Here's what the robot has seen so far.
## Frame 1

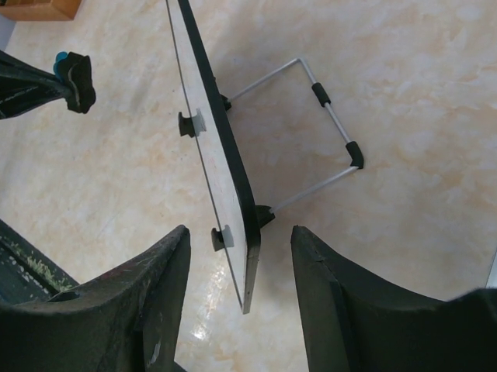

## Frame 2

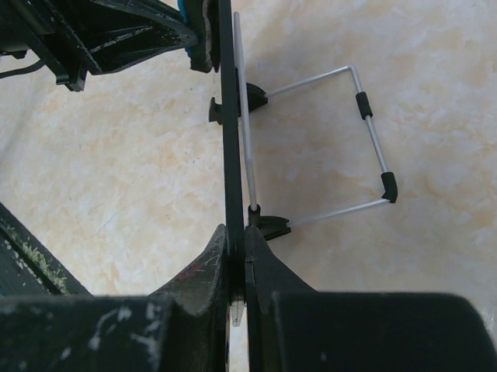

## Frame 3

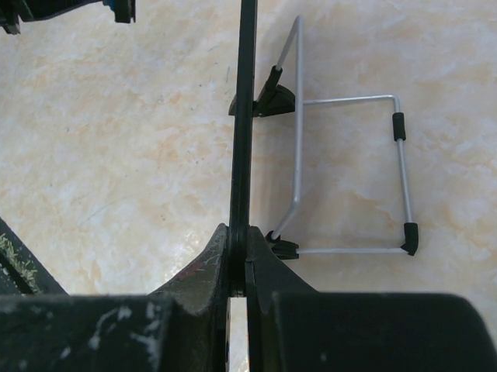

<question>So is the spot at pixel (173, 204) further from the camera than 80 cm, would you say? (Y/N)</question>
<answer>N</answer>
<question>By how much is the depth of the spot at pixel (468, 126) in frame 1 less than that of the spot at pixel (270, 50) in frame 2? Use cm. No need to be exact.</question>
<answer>14</answer>
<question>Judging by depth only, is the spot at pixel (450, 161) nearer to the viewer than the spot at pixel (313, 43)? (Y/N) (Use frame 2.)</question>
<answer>Y</answer>
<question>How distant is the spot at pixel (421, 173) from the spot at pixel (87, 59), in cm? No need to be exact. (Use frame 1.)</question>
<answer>38</answer>
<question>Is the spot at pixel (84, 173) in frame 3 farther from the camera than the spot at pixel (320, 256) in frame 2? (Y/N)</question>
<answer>Y</answer>
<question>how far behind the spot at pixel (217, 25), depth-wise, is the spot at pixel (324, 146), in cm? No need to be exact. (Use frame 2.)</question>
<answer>8</answer>
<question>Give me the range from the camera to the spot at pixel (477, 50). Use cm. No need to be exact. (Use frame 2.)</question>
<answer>29</answer>
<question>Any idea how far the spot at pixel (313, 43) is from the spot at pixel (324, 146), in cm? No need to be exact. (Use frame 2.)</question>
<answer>13</answer>
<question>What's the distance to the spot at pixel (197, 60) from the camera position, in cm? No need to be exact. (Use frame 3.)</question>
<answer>45</answer>
